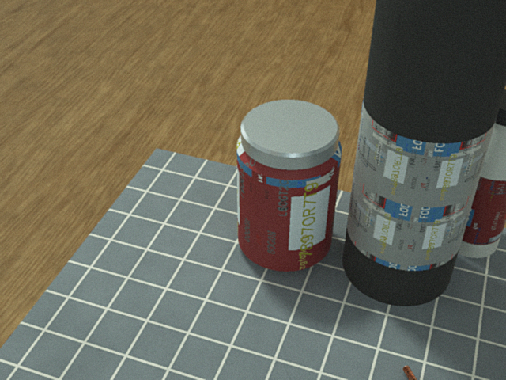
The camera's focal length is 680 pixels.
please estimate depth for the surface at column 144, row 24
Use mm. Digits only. 2313
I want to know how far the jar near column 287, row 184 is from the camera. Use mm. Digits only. 485
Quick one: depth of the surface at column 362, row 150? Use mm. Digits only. 469
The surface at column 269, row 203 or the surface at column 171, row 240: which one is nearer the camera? surface at column 269, row 203
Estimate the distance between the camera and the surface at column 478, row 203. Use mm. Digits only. 529
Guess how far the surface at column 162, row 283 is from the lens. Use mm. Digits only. 541
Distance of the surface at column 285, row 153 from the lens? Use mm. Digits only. 474
